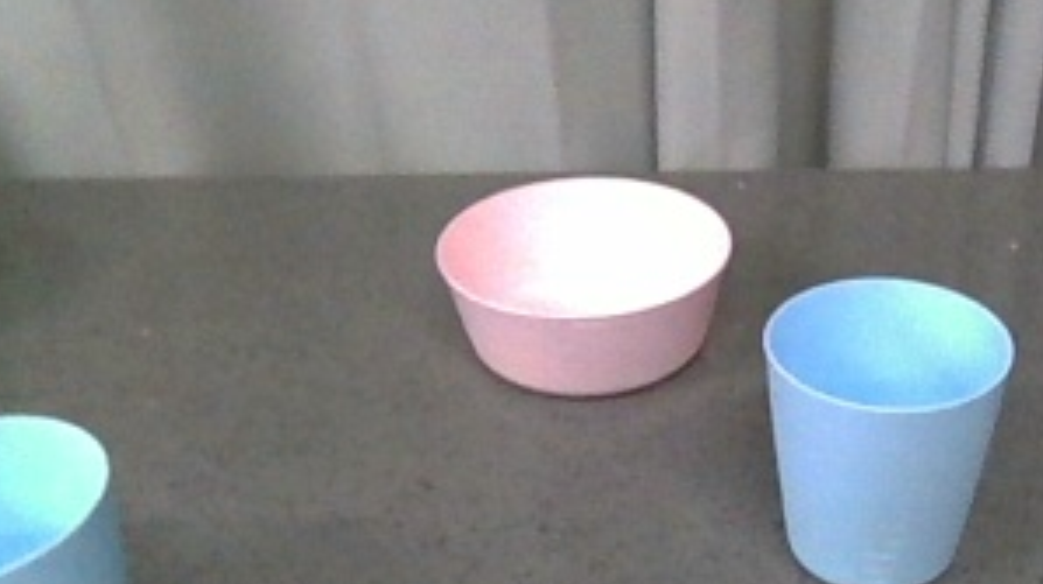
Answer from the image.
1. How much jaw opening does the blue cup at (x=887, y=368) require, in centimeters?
Best guess: 6.8 cm.
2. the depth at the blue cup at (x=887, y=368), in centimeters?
Roughly 47.3 cm.
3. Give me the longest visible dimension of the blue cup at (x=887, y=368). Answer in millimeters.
That's around 103 mm.
